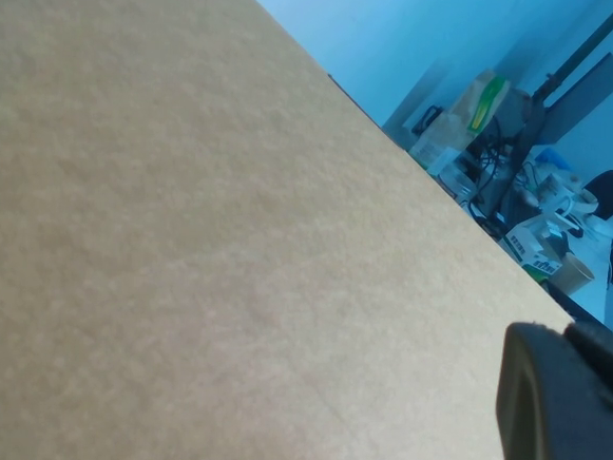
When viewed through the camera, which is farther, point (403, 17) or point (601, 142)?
point (601, 142)

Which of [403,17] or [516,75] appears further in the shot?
[516,75]

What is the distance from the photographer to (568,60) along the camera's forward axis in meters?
1.64

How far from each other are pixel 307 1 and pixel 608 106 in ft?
3.71

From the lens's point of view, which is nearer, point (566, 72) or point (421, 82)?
point (421, 82)

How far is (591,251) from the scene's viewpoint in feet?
5.10

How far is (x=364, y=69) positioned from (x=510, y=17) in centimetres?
44.8

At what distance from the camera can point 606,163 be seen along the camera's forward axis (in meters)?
1.64

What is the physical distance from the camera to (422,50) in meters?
1.09

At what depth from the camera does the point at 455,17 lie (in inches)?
42.84

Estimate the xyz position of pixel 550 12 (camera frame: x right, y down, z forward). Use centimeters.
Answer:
(53.1, -47.6, 141.2)

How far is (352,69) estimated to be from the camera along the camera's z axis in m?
0.96

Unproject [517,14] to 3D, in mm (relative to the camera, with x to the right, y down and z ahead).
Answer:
(418, -428, 1282)

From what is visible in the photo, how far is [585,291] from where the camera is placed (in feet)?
4.39

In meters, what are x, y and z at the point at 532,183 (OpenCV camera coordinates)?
(0.559, -0.116, 1.596)

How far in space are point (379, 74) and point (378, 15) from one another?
5.64 inches

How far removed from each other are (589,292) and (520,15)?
0.59 m

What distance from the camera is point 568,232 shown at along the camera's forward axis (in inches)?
60.63

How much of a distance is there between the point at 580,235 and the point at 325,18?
104.4 centimetres

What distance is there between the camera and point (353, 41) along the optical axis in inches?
35.53

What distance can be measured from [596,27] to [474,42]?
57.5 centimetres
